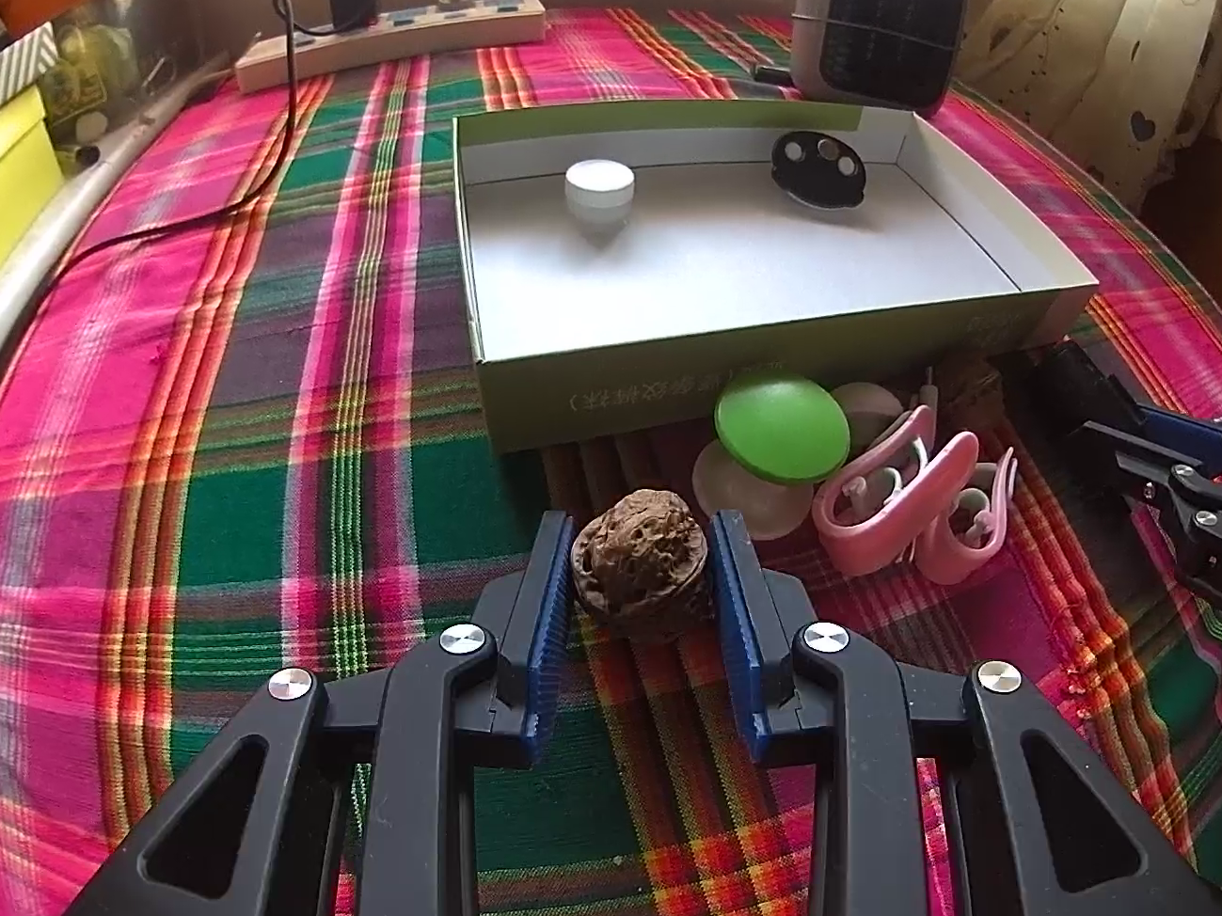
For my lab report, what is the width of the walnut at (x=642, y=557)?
0.026m
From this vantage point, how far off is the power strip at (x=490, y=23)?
0.372m
